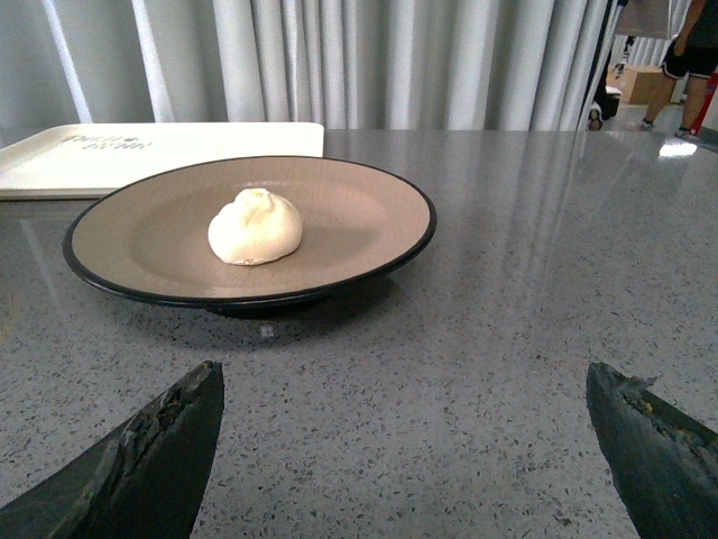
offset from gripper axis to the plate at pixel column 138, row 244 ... Left: 14.3 cm and down: 5.0 cm.
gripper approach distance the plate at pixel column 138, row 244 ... 16.8 cm.
